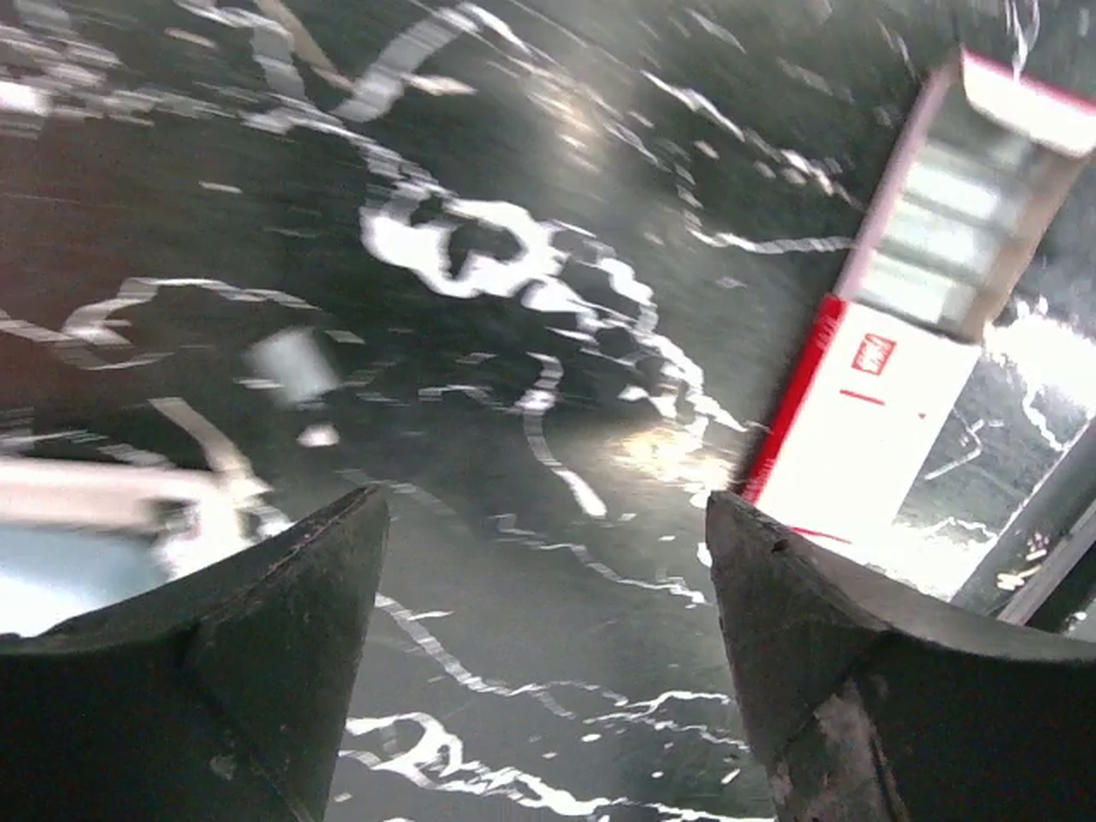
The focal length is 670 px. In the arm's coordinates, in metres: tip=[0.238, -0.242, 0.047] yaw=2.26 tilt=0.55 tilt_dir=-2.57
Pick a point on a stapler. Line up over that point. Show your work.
Stapler: pixel (60, 574)
Where the gripper would land: (534, 449)
Error right in the picture ~ -0.097 m
Error up in the picture ~ -0.007 m
Picture right, in the arm's axes = (cos(yaw), sin(yaw)) = (cos(2.26), sin(2.26)) = (-0.636, 0.772)
Picture up, in the arm's axes = (-sin(yaw), cos(yaw)) = (-0.772, -0.636)
Move = error right * picture right + error up * picture up = -0.097 * (-0.636, 0.772) + (-0.007) * (-0.772, -0.636) = (0.067, -0.070) m
Target = tip + move = (0.238, -0.242) + (0.067, -0.070) = (0.305, -0.312) m
Distance to move = sqrt(0.067**2 + (-0.070)**2) = 0.097 m
Lined up before the move (within 0.02 m)? 0.097 >= 0.02, so no
